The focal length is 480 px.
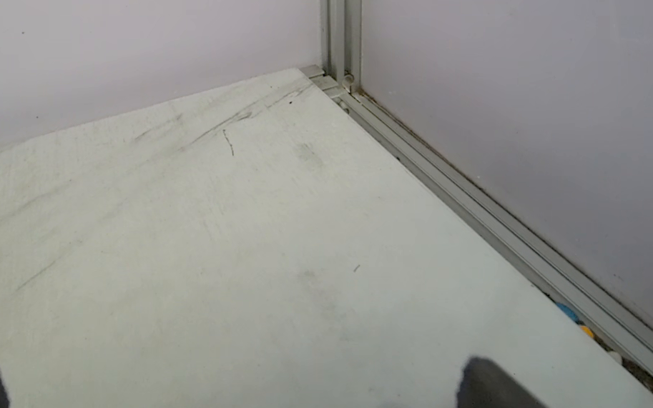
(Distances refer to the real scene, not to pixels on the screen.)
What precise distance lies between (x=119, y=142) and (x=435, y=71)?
0.261 m

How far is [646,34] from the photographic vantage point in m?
0.250

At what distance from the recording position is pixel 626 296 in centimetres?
31.3

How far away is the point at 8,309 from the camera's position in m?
0.256

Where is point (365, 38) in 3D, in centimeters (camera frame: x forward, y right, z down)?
(46.1, 3.6, -14.8)

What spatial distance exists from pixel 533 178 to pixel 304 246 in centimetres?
15.3

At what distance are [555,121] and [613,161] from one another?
0.036 meters

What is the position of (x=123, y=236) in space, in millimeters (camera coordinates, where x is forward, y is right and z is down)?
(302, -133, 20)

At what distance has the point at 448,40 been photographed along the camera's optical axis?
0.367 m

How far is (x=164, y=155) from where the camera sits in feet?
1.208

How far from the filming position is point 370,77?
0.477m

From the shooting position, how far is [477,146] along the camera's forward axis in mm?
377

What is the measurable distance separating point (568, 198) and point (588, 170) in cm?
2.4

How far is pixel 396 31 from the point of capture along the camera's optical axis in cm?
41.5

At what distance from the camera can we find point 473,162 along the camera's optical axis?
0.386 meters

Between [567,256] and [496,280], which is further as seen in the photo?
[567,256]

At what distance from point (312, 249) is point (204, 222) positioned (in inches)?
2.84

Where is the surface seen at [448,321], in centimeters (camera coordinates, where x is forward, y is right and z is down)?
(27.3, 5.7, 5.2)

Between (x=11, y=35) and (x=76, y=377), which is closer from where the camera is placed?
(x=76, y=377)

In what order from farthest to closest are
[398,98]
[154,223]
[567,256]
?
[398,98]
[567,256]
[154,223]

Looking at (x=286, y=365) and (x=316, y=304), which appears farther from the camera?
(x=316, y=304)

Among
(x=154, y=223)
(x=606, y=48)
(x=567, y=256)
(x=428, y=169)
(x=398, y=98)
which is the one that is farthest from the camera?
(x=398, y=98)

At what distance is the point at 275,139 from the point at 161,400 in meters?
0.211
